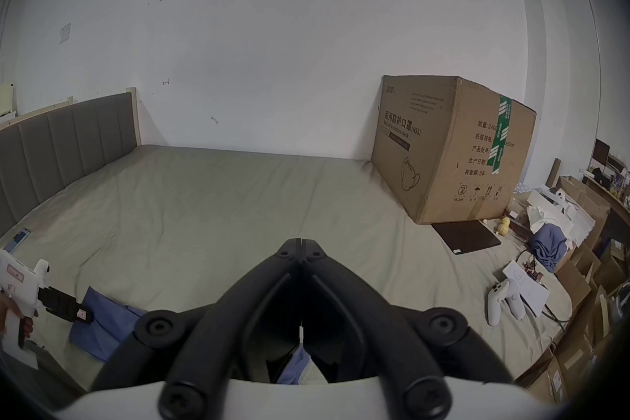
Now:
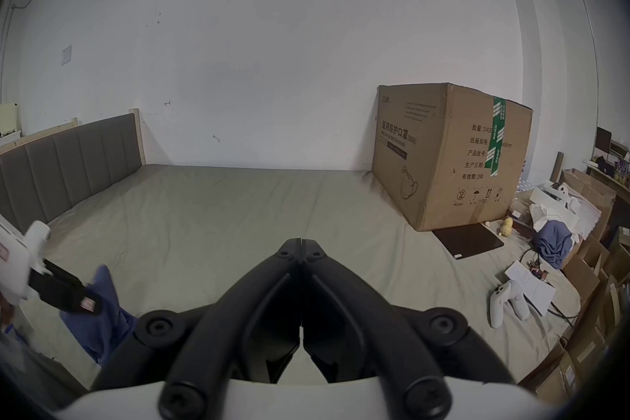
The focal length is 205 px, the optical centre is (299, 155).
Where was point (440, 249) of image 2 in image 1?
[439, 243]
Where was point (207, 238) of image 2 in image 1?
[202, 223]
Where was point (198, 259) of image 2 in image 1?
[193, 245]
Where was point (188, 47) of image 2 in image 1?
[189, 26]
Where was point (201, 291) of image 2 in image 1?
[195, 279]
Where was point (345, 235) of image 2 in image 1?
[345, 225]
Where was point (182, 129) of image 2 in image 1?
[179, 110]
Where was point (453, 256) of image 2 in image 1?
[452, 250]
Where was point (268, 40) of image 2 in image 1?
[273, 22]
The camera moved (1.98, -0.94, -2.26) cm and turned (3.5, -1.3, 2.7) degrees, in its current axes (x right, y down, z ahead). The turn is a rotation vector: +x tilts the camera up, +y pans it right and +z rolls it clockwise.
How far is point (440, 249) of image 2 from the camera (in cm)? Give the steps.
Match in image 1: (439, 243)
Lens distortion: too large to triangulate
Depth ≈ 50.2 cm
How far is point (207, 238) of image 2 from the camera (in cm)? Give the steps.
Match in image 1: (202, 223)
Lens distortion: too large to triangulate
Depth ≈ 55.7 cm
